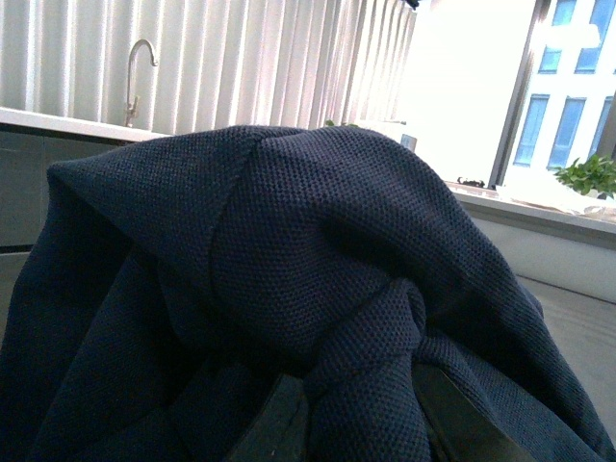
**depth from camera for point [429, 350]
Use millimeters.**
78 mm.

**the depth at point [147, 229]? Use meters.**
0.073 m.

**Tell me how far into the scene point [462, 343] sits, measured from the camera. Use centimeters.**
9.2 cm.

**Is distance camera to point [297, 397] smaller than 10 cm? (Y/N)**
Y.

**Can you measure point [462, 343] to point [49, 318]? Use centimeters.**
11.3 cm.

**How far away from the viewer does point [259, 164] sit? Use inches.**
2.7 in.

